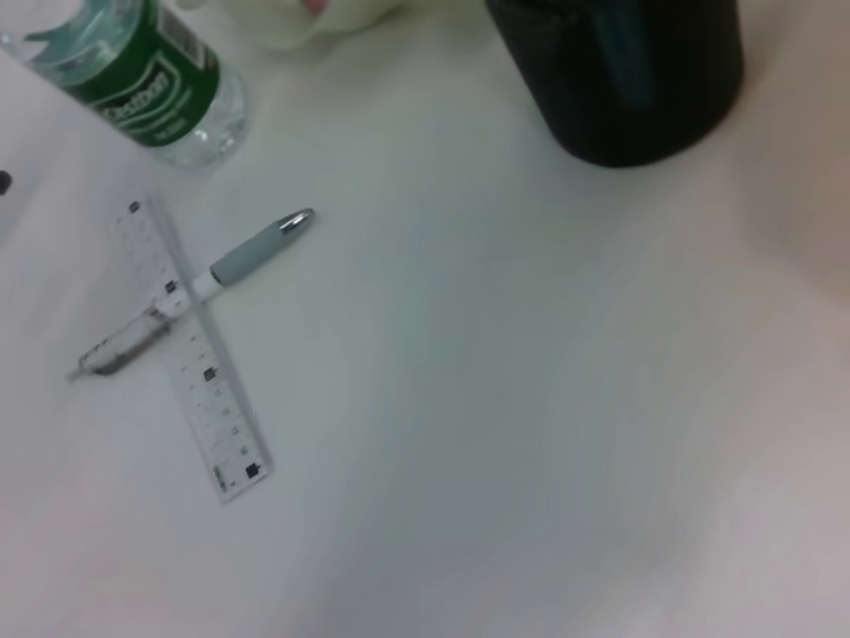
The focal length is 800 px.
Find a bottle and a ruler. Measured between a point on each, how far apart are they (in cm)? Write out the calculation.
Bottle: at (630, 79), depth ≈ 26.7 cm
Ruler: at (210, 392), depth ≈ 36.5 cm
Difference across the image ≈ 20.0 cm
Depth difference = 36.5 - 26.7 = 9.8 cm
Total distance = √(difference across the image² + depth difference²) = √(20.0² + 9.8²) = 22.3 cm
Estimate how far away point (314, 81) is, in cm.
40.0
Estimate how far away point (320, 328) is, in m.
0.352
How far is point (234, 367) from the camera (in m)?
0.365
